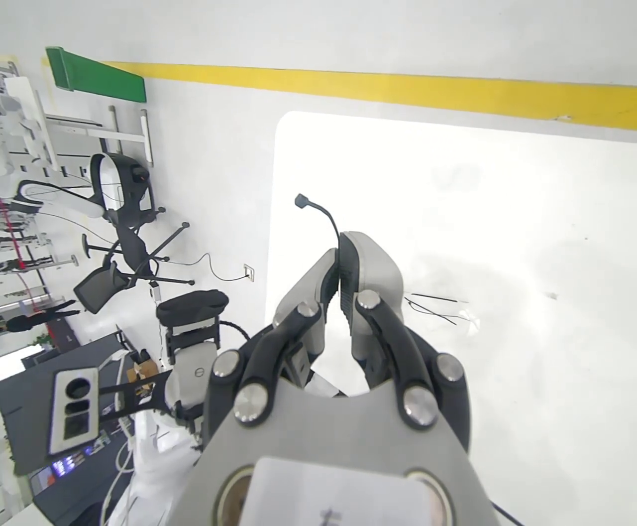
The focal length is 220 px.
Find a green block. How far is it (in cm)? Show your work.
Pixel: (89, 70)
Edges: (89, 92), (100, 62)
Size in the image = √((100 − 89)² + (92 − 62)²) = 32 px
Actual size ≈ 23.2 cm
Distance = focal length × actual size ÷ size in the image = 220 × 23.2 ÷ 32 = 159.5 cm
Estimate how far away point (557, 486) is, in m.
0.335
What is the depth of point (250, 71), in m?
1.278
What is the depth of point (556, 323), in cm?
29.0
